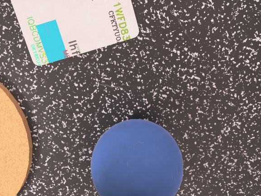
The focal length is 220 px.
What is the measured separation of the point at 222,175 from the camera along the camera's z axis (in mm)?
119

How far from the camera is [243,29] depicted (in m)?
0.106

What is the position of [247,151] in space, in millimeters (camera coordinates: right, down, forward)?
(62, 29, 117)

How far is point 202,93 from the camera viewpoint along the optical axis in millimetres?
111

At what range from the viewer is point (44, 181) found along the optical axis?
4.64 inches

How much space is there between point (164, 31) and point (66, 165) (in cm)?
8.6

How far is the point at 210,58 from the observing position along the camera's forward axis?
108 mm

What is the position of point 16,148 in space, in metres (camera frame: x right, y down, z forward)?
(-0.058, 0.026, 0.110)

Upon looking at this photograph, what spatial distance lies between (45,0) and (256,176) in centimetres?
14.1

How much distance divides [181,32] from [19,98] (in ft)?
0.285

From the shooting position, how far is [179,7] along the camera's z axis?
0.339ft

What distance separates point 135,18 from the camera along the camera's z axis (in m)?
0.103

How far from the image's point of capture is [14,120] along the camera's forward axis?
10.7 cm

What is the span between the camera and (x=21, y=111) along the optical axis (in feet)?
0.358

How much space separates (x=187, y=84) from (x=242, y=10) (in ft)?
0.140

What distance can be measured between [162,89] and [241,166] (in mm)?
61

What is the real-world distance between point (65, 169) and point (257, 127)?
0.104 meters

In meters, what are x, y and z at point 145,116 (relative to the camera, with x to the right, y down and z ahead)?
(0.008, 0.009, 0.112)
